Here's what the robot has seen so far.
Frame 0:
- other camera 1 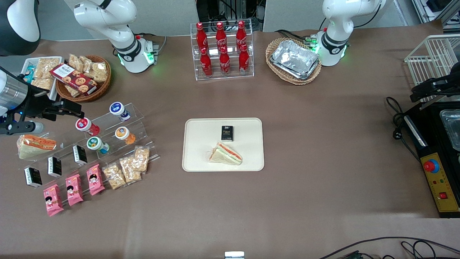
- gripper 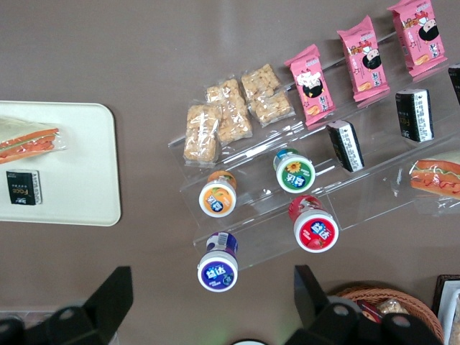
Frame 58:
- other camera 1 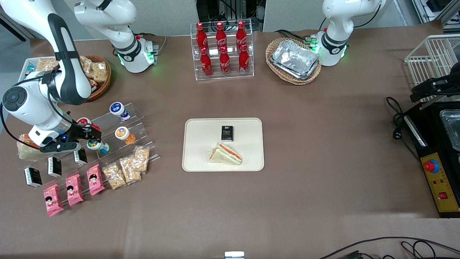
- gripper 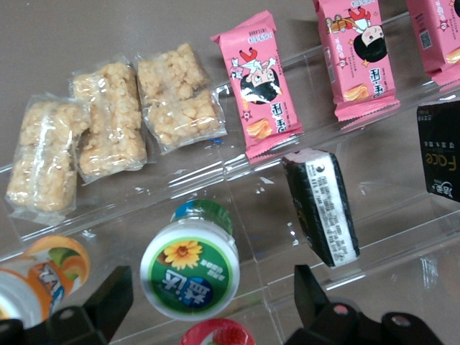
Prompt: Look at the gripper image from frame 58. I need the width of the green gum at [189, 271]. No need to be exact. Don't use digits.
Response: Five centimetres

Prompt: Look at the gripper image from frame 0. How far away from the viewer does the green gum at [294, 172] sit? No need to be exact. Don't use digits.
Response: Forty centimetres

